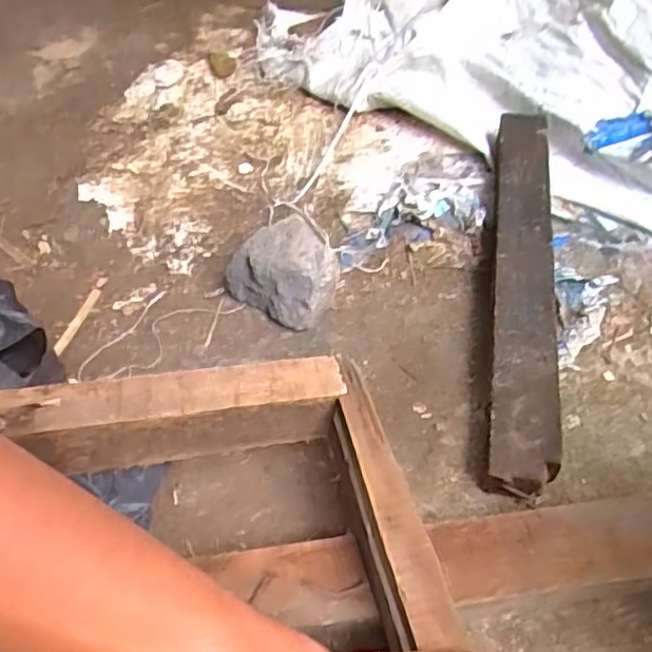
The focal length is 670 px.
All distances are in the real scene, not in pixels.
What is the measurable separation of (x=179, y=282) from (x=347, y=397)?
0.965ft

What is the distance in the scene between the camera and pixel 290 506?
1.794 ft

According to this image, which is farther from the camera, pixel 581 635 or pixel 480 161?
pixel 480 161

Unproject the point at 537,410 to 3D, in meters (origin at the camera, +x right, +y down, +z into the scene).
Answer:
(0.172, 0.069, 0.543)

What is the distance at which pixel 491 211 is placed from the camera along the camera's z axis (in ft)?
2.393

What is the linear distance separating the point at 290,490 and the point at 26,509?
1.046ft

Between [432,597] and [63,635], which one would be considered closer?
[63,635]

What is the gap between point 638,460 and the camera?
0.557 m

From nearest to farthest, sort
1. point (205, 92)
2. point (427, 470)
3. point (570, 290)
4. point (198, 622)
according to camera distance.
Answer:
point (198, 622) < point (427, 470) < point (570, 290) < point (205, 92)

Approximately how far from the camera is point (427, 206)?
731 millimetres

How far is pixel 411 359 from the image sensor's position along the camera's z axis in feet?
2.090

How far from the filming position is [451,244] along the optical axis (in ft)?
2.369

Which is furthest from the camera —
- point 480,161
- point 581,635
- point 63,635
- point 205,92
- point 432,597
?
point 205,92

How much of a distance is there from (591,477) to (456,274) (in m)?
0.246

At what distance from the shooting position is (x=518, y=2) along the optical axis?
903 millimetres

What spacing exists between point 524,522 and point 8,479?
1.190 feet

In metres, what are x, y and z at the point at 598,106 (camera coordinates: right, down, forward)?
(0.325, -0.262, 0.798)

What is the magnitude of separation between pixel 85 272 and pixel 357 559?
444 millimetres

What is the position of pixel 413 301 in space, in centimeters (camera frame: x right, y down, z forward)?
(8.9, -2.5, 68.1)

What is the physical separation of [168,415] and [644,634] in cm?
36.8

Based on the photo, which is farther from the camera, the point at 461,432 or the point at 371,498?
the point at 461,432

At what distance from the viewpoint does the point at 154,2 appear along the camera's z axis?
3.693 feet

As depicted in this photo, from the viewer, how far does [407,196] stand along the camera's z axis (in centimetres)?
72.6
